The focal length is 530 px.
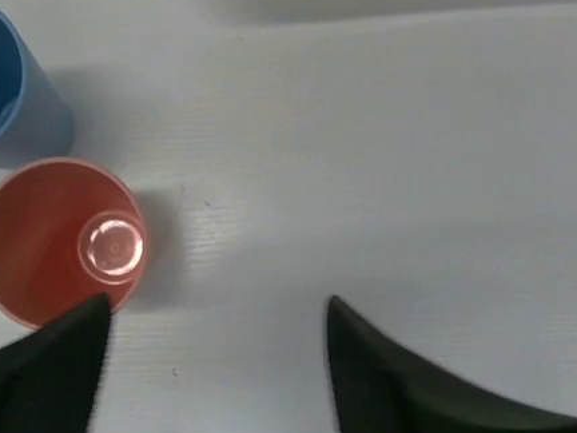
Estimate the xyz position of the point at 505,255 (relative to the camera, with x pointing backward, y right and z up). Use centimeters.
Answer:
(-40.7, 16.1, -3.0)

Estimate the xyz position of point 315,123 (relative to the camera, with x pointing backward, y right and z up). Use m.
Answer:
(-0.398, 0.019, 0.069)

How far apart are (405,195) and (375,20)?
0.134m

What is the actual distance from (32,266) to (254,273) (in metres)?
0.155

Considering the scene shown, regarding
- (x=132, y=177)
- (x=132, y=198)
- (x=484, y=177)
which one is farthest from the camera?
(x=484, y=177)

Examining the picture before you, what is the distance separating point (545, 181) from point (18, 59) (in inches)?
14.90

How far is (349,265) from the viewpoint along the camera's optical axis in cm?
39.3

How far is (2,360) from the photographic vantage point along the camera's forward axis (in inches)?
3.54

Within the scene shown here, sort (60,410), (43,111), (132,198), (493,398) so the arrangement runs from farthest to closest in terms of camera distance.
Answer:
(43,111) → (132,198) → (60,410) → (493,398)

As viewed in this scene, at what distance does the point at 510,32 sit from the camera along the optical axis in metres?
0.421

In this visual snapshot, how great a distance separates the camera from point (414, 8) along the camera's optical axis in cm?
41.3

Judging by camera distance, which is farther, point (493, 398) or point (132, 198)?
point (132, 198)

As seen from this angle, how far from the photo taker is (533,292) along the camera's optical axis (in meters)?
0.407

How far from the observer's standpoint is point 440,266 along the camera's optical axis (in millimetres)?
400

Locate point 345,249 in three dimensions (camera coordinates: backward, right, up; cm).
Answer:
(-39.3, 4.1, -2.5)

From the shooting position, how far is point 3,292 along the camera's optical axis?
0.251 m

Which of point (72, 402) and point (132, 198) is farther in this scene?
point (132, 198)

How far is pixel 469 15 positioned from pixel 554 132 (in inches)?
4.33

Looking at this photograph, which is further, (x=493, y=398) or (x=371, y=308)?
(x=371, y=308)

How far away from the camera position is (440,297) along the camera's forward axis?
0.399 metres

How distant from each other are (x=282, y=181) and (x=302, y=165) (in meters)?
0.019

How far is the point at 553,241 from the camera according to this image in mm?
412

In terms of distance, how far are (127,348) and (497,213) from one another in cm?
29.2
